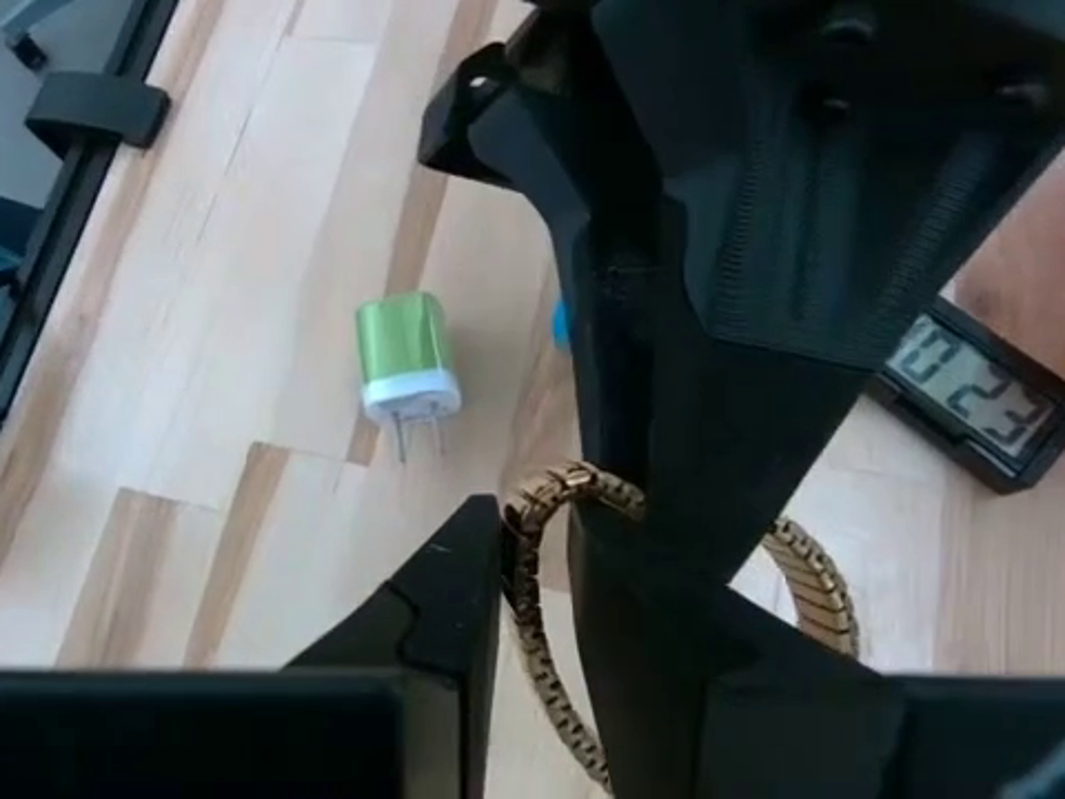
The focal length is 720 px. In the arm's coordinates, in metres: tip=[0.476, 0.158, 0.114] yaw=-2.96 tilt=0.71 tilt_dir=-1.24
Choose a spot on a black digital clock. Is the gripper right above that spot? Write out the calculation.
Black digital clock: pixel (970, 391)
Where the gripper would land: (537, 525)
Error right in the picture ≈ 0.126 m
Error up in the picture ≈ 0.056 m
Picture right, in the arm's axes = (cos(yaw), sin(yaw)) = (cos(-2.96), sin(-2.96)) = (-0.984, -0.181)
Picture up, in the arm's axes = (-sin(yaw), cos(yaw)) = (0.181, -0.984)
Move = error right * picture right + error up * picture up = 0.126 * (-0.984, -0.181) + 0.056 * (0.181, -0.984) = (-0.114, -0.078) m
New position = tip + move = (0.476, 0.158) + (-0.114, -0.078) = (0.362, 0.080) m
Length of the move = sqrt((-0.114)^2 + (-0.078)^2) = 0.138 m
Lined up (within 0.02 m)? 0.138 >= 0.02, so no
